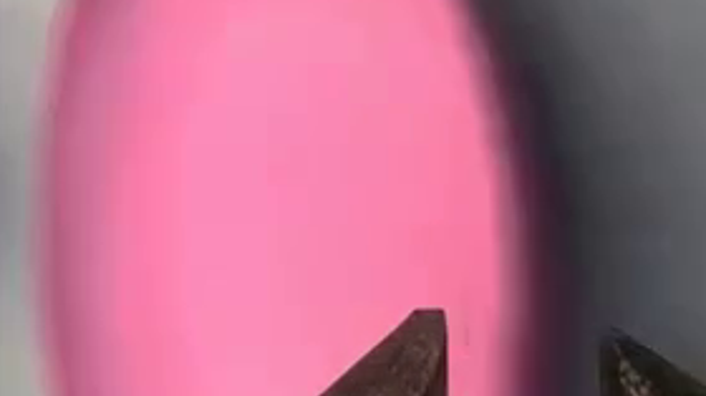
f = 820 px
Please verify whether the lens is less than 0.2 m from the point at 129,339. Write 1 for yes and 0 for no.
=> 0
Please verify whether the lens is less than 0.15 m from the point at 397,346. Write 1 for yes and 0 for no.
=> 1
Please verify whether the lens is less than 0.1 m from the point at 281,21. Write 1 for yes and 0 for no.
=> 0
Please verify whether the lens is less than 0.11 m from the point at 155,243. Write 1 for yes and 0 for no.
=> 0
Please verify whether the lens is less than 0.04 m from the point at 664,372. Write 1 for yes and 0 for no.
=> 0
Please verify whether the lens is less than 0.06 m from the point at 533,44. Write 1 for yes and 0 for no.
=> 0
